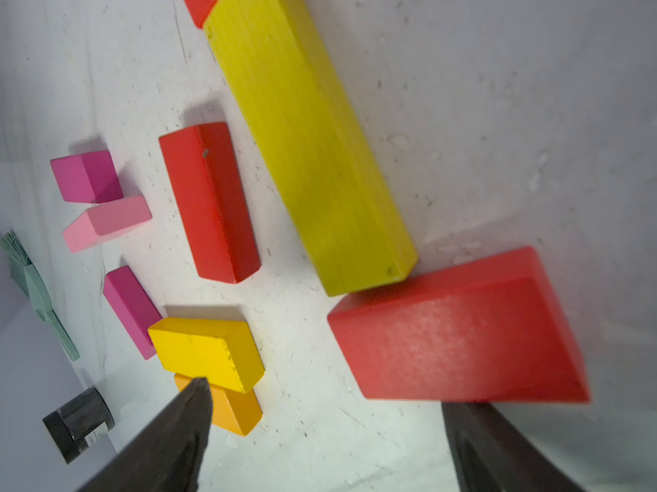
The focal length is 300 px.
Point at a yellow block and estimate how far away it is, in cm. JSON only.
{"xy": [310, 140], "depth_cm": 8.1}
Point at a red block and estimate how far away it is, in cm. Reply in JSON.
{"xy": [455, 331], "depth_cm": 7.3}
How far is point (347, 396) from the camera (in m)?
0.127
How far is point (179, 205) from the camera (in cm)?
12.8
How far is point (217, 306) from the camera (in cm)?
16.5
